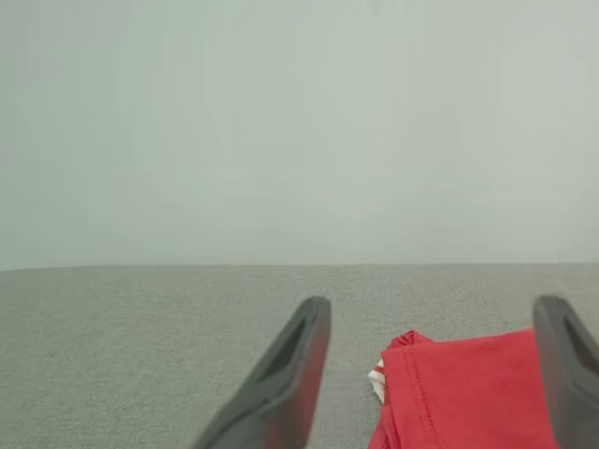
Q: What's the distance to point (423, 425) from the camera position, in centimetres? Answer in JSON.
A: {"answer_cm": 23}
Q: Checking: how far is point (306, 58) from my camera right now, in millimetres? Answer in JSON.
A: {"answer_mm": 594}
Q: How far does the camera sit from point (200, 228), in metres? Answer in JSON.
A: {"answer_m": 0.67}
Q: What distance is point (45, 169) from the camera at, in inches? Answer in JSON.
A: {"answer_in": 26}
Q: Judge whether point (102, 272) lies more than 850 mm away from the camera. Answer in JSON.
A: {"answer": false}
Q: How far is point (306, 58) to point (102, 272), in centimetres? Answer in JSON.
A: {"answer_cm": 30}
